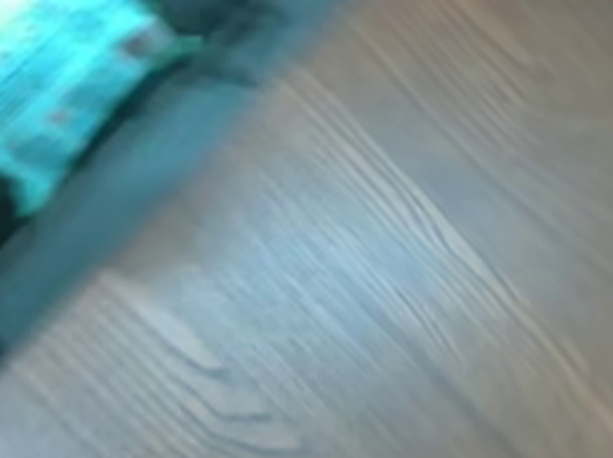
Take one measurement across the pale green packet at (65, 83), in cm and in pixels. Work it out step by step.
True span ~ 6.9 cm
Opposite edges: (6, 26), (103, 121)
Span in pixels = sqrt((103 - 6)**2 + (121 - 26)**2) = 136 px
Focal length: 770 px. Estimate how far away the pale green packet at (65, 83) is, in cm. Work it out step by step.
Distance from the camera = focal length * true span / span in pixels = 770 * 6.9 / 136 = 39.1 cm
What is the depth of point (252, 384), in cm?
45.5
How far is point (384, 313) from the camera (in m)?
0.478
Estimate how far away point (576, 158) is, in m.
0.520
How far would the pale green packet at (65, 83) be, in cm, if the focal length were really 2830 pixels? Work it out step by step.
Distance from the camera = focal length * true span / span in pixels = 2830 * 6.9 / 136 = 143.6 cm
